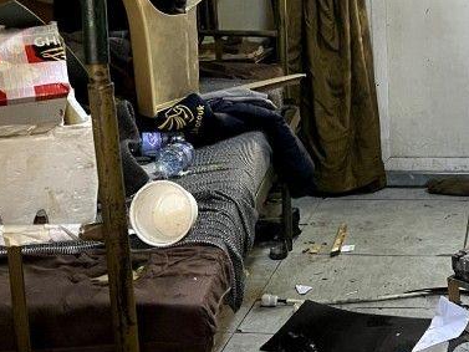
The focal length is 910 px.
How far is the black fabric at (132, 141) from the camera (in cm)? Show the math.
Opposite edges: (118, 98), (134, 194)
True size ≈ 28.1 cm
Size in the image = √((134 − 118)² + (194 − 98)²) = 97 px
Distance = focal length × true size / size in the image = 910 × 28.1 / 97 = 263.6 cm
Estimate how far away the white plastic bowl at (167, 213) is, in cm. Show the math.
Opposite edges: (128, 213), (198, 213)
True size ≈ 17.1 cm
Size in the image = 198 − 128 = 70 px
Distance = focal length × true size / size in the image = 910 × 17.1 / 70 = 222.3 cm
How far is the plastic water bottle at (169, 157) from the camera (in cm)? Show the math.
Opposite edges: (138, 156), (194, 156)
True size ≈ 18.2 cm
Size in the image = 194 − 138 = 56 px
Distance = focal length × true size / size in the image = 910 × 18.2 / 56 = 295.8 cm
